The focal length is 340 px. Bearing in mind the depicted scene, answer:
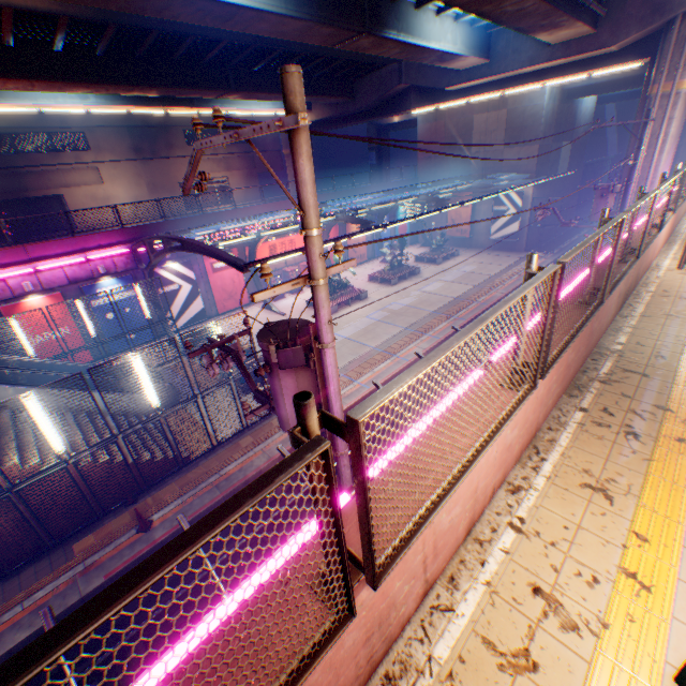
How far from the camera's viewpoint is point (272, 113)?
30.2m

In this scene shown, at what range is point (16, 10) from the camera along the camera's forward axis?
41.2 ft

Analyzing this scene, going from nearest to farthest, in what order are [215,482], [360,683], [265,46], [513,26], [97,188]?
1. [360,683]
2. [215,482]
3. [513,26]
4. [265,46]
5. [97,188]

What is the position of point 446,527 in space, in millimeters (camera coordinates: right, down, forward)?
(797, 1426, 2645)

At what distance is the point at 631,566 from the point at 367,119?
34274 millimetres

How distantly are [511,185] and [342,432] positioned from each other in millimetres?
37194

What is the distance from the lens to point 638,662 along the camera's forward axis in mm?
2285

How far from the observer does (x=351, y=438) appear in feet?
4.58

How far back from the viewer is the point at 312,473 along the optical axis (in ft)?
4.15

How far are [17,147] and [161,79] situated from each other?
22292 mm

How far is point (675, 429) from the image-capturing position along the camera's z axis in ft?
13.3

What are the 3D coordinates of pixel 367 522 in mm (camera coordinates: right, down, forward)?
(112, 832, 1589)

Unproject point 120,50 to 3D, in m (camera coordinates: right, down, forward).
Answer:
(-11.22, -14.73, 17.30)

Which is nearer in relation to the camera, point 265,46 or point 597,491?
point 597,491

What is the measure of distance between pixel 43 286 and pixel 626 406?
79.2 ft

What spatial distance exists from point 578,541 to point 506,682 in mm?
1338

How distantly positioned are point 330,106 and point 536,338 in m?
34.3

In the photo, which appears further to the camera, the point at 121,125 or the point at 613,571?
the point at 121,125

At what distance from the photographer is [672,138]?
17531 millimetres

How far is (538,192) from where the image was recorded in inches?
1261

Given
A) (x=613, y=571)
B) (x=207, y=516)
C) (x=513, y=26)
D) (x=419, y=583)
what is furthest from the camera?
(x=513, y=26)

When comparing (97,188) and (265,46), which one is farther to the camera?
(97,188)

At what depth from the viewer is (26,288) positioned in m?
17.5
